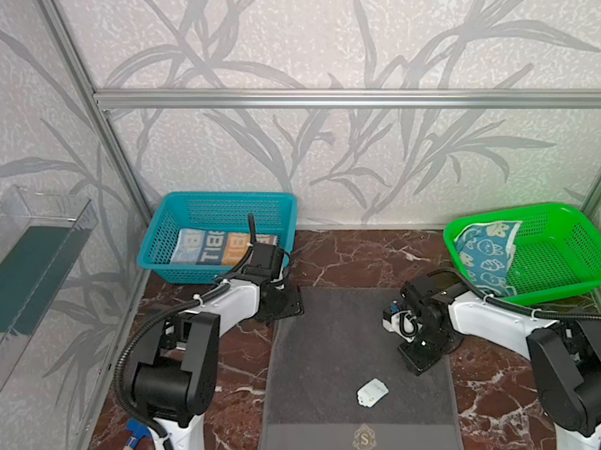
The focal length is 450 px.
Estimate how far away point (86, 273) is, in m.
0.98
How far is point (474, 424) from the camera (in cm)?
89.0
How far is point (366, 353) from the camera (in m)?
0.98
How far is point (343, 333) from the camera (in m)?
1.02
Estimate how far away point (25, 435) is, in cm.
79.4
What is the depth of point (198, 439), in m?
0.61
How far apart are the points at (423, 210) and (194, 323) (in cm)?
82.8
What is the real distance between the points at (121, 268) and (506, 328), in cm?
94.4
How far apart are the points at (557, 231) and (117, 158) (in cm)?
112.2
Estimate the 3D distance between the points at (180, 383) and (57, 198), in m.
0.57
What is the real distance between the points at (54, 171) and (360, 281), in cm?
69.7
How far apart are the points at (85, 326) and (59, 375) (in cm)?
12.2
